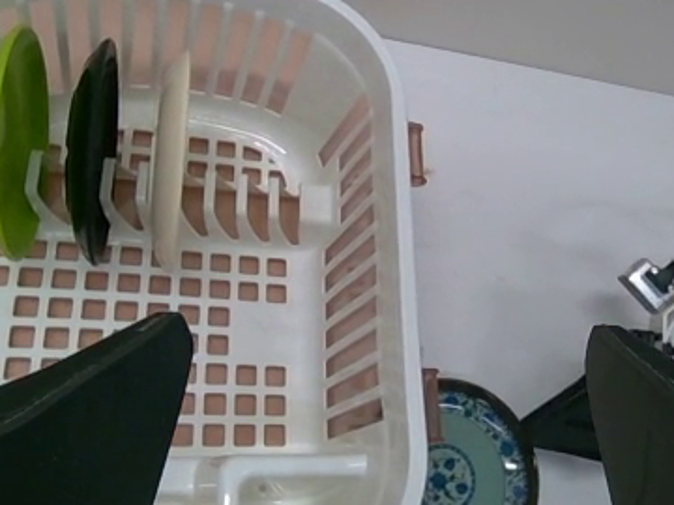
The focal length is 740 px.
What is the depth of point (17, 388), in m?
0.10
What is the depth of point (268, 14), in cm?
51.4
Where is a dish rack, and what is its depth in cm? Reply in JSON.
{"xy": [294, 476], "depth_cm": 43.4}
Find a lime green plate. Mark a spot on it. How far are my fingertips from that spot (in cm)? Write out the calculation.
Where the fingertips would meet: at (383, 331), depth ≈ 14.9 cm
Lime green plate: at (12, 111), depth ≈ 43.8 cm
Ahead = object depth − fingertip depth = 43.8 − 14.9 = 28.9 cm
Right of the fingertips ≈ -23.5 cm
Down from the fingertips ≈ -10.0 cm
Distance = √(ahead² + right² + down²) = √(28.9² + (-23.5)² + (-10.0)²) = 38.6 cm
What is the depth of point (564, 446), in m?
0.56
